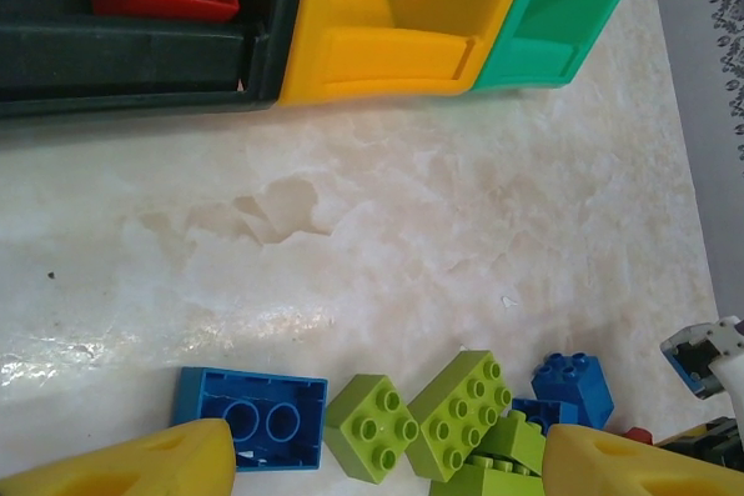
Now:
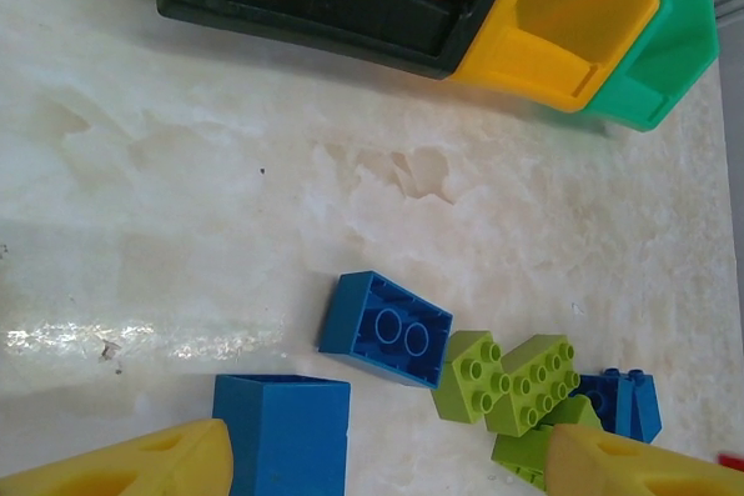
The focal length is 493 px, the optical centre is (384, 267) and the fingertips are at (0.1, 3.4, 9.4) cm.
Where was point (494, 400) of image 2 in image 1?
[399, 454]
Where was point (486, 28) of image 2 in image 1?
[299, 40]
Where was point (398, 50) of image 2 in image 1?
[187, 97]
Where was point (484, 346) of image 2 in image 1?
[380, 396]
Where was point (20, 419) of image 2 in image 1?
out of view
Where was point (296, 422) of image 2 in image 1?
out of view
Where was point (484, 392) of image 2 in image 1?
[386, 448]
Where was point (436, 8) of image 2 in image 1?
[223, 35]
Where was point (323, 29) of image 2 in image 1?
[62, 103]
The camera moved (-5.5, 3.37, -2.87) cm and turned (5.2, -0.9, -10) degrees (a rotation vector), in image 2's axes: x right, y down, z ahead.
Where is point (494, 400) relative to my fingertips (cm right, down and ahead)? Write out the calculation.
In image 1: (399, 454)
Lens distortion: small
With the camera's turn undone = (399, 454) rotated by (-5.2, 0.9, 10) degrees = (369, 507)
Parallax in x = 369 - 494 = -125 px
Pixels from centre = 369 - 384 = -15 px
Depth = (focal length · move right - pixels from centre · move ahead) / parallax = (493 · (-5.5) - (-15) · (-2.87)) / (-125) = (-2711.5 - 43.05) / (-125) = -2754.55 / (-125) = 22.0 cm
Right of the camera = (x - centre x) · depth / focal length = (494 - 384) · 22.0 / 493 = 4.9 cm
Down from the camera = (y - centre y) · depth / focal length = (400 - 267) · 22.0 / 493 = 5.9 cm
From the fingertips = (right, down, depth) - fingertips = (4.9, 5.9, 22.0) - (0.1, 3.4, 9.4) = (4.8, 2.5, 12.6) cm
Between the fingers? no
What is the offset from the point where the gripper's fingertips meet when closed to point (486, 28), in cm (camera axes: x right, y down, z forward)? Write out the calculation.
In image 1: (299, 40)
Lens distortion: small
With the camera's turn undone = (299, 40) rotated by (-5.2, 0.9, 10) degrees = (345, 82)
Parallax in x = 345 - 486 = -141 px
Pixels from centre = 345 - 384 = -39 px
Depth = (focal length · move right - pixels from centre · move ahead) / parallax = (493 · (-5.5) - (-39) · (-2.87)) / (-141) = (-2711.5 - 111.93) / (-141) = -2823.43 / (-141) = 20.0 cm
Right of the camera = (x - centre x) · depth / focal length = (486 - 384) · 20.0 / 493 = 4.1 cm
Down from the camera = (y - centre y) · depth / focal length = (28 - 267) · 20.0 / 493 = -9.7 cm
From the fingertips = (right, down, depth) - fingertips = (4.1, -9.7, 20.0) - (0.1, 3.4, 9.4) = (4.0, -13.1, 10.6) cm
Between the fingers? no
